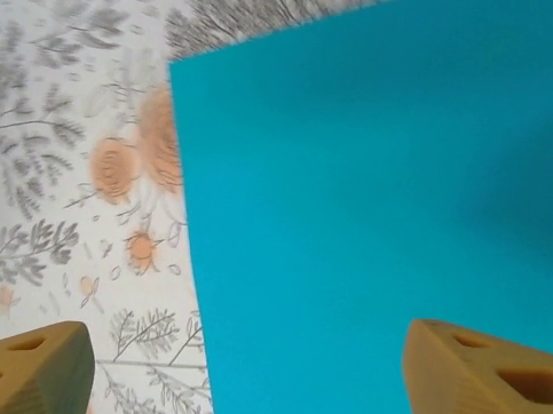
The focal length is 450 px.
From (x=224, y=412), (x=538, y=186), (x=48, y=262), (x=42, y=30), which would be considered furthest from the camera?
(x=48, y=262)

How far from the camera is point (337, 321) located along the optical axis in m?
0.149

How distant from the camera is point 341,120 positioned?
5.34 inches

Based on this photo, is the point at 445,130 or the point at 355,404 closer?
the point at 445,130

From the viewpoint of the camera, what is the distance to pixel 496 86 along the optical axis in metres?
0.113

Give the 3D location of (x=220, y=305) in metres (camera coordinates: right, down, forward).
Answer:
(-0.022, 0.038, 0.175)

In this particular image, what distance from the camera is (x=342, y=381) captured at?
0.151m

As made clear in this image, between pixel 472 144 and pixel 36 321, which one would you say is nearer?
pixel 472 144

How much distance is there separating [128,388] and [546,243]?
187 mm

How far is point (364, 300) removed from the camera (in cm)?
14.2

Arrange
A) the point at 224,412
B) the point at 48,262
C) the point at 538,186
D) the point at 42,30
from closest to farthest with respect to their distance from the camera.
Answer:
the point at 538,186 → the point at 224,412 → the point at 42,30 → the point at 48,262

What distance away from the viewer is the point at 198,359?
0.613ft

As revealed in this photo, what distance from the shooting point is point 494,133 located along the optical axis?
4.54 inches

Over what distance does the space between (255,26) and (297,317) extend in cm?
9.9

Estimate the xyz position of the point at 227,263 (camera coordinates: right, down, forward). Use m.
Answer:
(-0.019, 0.021, 0.170)

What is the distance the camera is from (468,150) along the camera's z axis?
0.119 metres

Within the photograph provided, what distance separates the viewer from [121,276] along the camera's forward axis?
0.671 feet

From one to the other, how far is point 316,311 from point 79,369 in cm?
8.2

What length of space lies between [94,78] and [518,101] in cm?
16.5

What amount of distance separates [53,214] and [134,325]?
7.5cm

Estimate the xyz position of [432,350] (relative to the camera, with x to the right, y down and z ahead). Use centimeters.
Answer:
(2.8, 2.6, 8.6)

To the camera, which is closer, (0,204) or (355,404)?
(355,404)

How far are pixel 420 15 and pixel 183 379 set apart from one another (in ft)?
0.539
